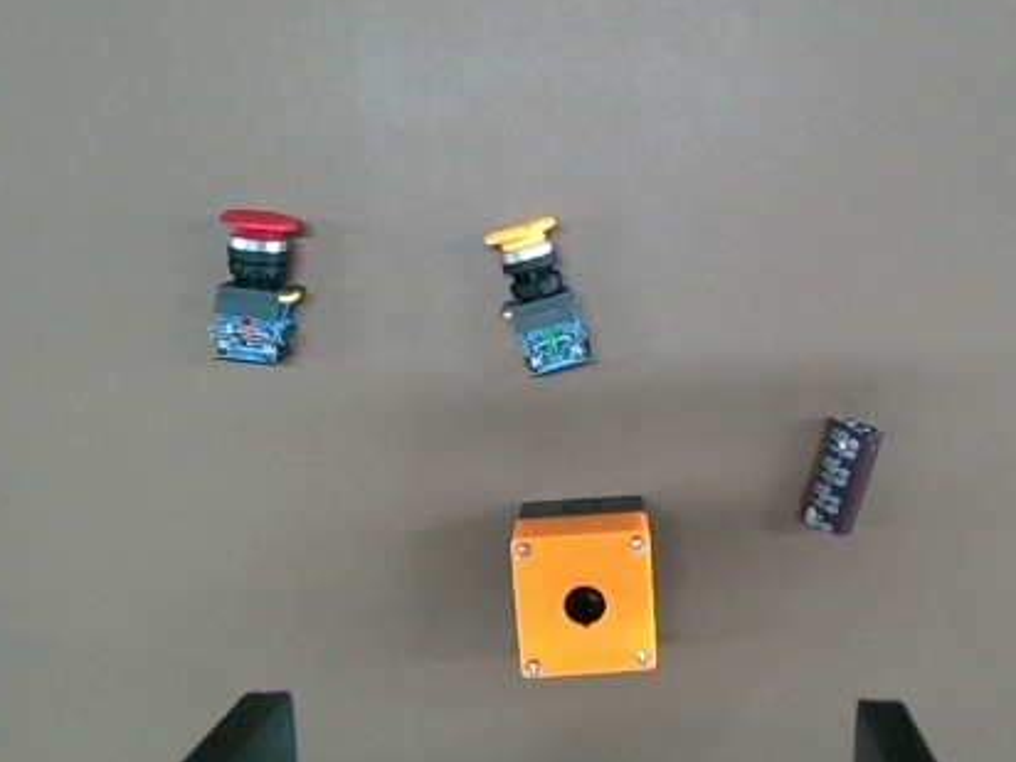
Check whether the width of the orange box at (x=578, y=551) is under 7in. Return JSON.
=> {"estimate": true}
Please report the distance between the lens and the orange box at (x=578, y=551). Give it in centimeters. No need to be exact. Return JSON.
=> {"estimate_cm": 50}
